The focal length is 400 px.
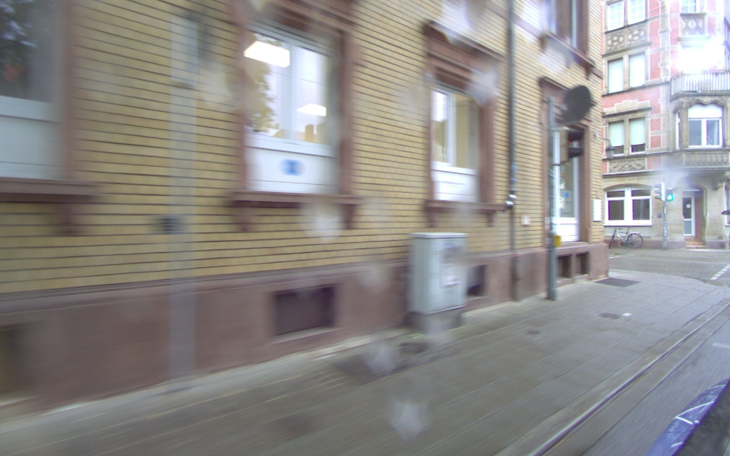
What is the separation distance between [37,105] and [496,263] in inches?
235

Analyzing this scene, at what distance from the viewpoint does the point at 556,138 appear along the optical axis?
276 inches

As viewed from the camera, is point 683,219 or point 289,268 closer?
point 289,268

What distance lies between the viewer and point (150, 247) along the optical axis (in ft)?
11.1

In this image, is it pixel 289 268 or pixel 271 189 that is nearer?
pixel 271 189

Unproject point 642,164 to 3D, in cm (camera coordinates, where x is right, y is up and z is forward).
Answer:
(1431, 318, 2048)

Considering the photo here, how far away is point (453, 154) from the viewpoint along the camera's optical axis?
7.19 meters

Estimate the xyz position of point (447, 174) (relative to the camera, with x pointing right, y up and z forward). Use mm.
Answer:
(1291, 804, 6244)

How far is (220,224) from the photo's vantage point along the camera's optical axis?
148 inches

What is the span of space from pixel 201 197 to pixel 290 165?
44.3 inches

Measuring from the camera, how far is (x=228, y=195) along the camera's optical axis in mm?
3799

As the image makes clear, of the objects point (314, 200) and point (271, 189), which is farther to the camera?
point (314, 200)

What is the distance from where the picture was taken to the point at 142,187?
3337mm

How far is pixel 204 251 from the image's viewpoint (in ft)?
12.0

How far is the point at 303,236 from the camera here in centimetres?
434

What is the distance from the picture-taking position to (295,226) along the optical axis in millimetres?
4271

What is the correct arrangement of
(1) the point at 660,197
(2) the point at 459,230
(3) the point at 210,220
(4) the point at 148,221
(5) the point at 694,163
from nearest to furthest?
(4) the point at 148,221, (3) the point at 210,220, (2) the point at 459,230, (5) the point at 694,163, (1) the point at 660,197

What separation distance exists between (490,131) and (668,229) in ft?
59.3

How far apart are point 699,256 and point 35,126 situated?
68.4ft

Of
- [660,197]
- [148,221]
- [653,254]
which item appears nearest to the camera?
[148,221]

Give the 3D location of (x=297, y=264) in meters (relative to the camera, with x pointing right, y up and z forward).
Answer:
(-0.72, -0.37, 4.29)

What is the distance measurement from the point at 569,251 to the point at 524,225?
1698mm

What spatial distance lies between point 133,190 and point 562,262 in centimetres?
798
